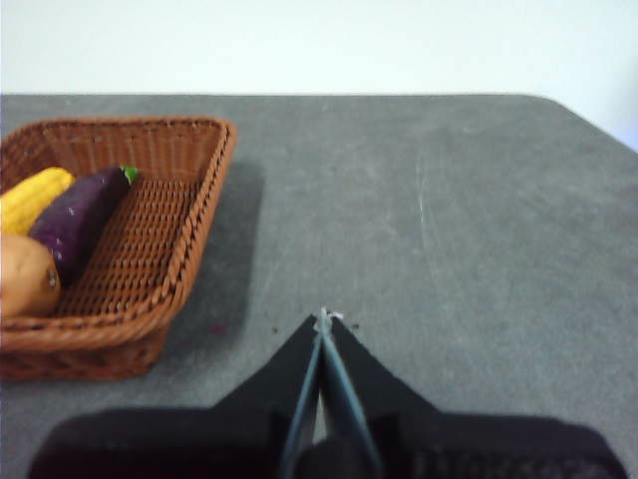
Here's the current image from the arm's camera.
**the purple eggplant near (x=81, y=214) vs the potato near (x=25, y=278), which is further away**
purple eggplant

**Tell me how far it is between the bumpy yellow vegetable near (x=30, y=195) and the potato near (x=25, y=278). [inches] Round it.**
5

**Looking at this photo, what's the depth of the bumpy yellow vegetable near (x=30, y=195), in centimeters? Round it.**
33

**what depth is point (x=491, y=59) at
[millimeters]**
697

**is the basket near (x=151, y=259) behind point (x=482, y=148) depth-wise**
Nope

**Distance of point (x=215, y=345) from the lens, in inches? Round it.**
11

